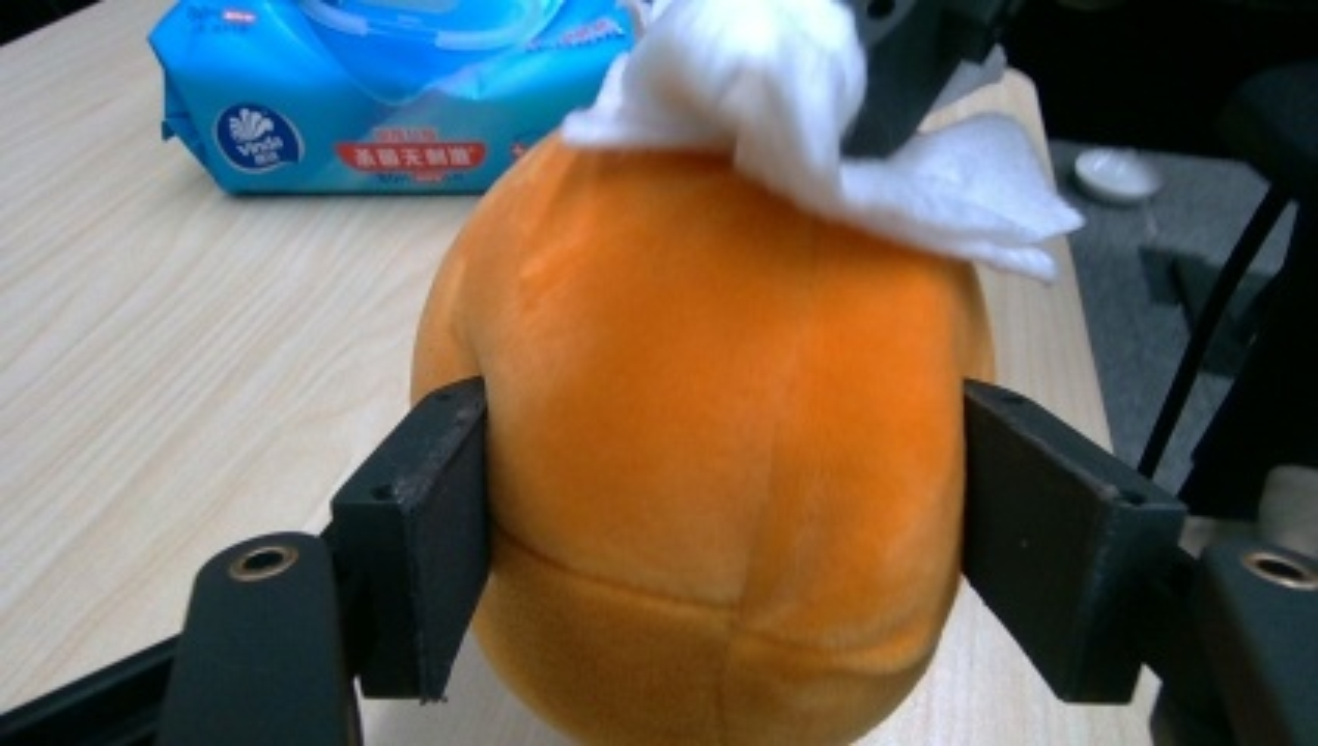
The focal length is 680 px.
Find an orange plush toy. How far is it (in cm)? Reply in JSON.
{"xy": [725, 346], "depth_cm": 7.3}
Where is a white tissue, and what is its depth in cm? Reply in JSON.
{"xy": [738, 79], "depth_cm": 6.6}
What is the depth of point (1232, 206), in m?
1.395
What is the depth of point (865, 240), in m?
0.076
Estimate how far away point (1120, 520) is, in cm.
6.4
